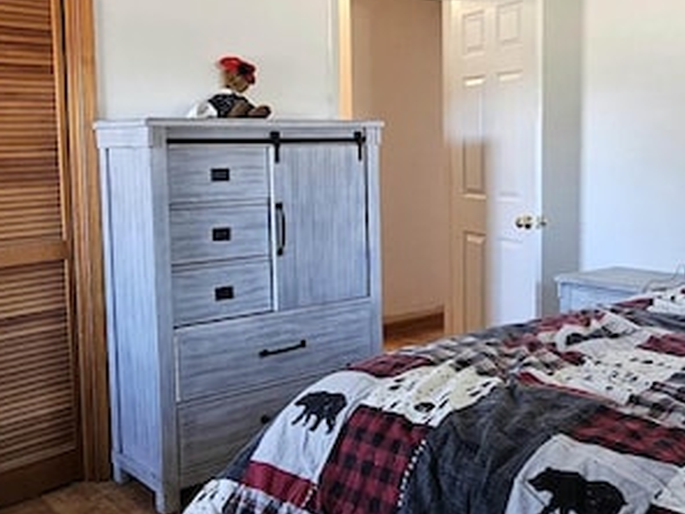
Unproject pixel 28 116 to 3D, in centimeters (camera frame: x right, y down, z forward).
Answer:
(-107, -49, 306)

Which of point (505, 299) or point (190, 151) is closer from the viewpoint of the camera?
point (190, 151)

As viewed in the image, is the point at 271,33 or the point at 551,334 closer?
the point at 551,334

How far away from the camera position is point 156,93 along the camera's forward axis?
10.8 feet

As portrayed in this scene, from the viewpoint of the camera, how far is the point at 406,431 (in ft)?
4.54

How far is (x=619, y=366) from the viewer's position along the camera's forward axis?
1547 mm

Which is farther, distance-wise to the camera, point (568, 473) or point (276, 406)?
point (276, 406)

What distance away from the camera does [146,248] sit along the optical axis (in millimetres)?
2905

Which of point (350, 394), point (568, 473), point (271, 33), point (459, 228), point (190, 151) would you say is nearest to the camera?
point (568, 473)

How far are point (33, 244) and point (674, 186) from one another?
249 cm

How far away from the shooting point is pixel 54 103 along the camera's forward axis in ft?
10.2

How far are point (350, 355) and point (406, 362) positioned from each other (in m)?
1.77

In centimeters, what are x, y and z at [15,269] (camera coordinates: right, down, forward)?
(-112, 4, 310)

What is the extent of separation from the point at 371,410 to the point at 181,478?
1.72 meters

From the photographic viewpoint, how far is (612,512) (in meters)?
1.07

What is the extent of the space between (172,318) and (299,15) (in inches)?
57.3

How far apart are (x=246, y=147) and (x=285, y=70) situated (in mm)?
701

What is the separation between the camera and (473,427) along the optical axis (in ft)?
4.31

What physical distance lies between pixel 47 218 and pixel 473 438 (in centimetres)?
227

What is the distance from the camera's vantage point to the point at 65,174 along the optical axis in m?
3.15

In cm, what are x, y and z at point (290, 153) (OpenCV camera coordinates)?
(-18, -38, 311)

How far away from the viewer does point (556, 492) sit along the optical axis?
1.14 meters

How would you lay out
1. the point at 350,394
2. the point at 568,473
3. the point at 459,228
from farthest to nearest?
the point at 459,228, the point at 350,394, the point at 568,473
